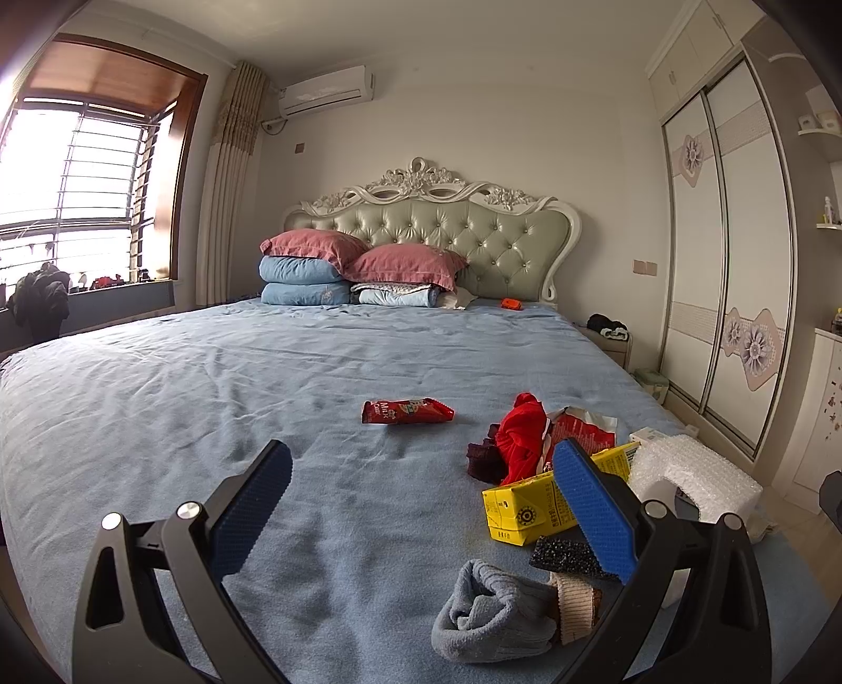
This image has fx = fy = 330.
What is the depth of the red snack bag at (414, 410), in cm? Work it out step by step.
Real span ≈ 10.8 cm
Endpoints: (362, 412), (452, 409)
Apparent span = √((452 − 362)² + (412 − 409)²) = 90 px
Depth = focal length × real span ÷ apparent span = 330 × 10.8 ÷ 90 = 39.6 cm
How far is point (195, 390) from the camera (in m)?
0.433
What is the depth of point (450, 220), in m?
1.962
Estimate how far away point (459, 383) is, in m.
0.540
